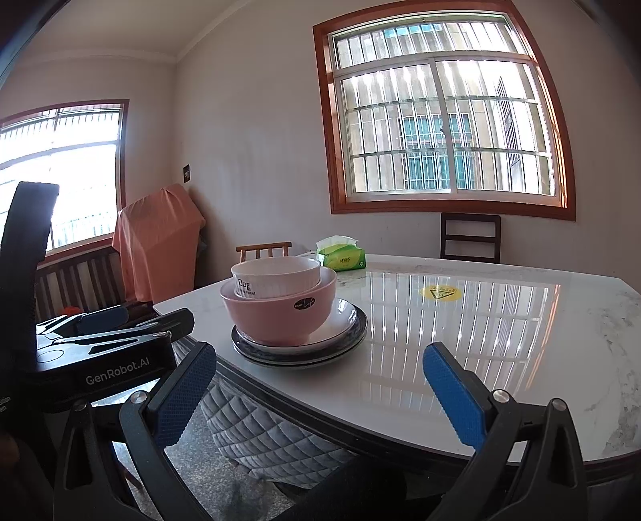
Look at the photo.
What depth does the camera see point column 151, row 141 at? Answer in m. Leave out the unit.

2.21

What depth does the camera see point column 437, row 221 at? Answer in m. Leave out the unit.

1.22

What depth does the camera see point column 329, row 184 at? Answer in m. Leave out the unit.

1.52

